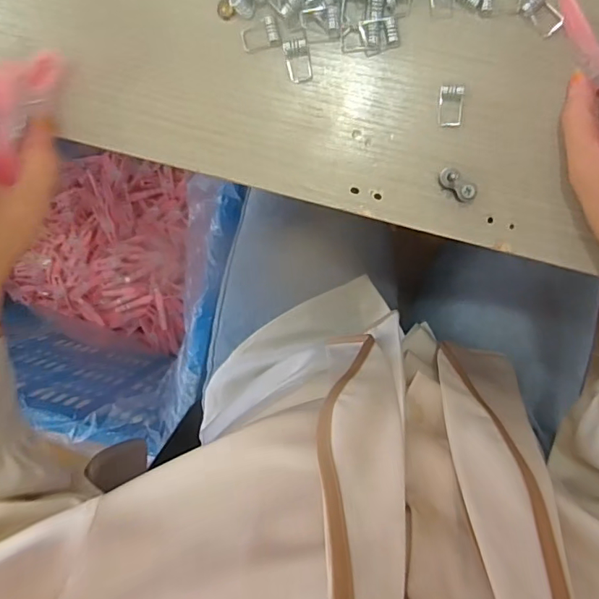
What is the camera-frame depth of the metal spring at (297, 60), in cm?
29.4
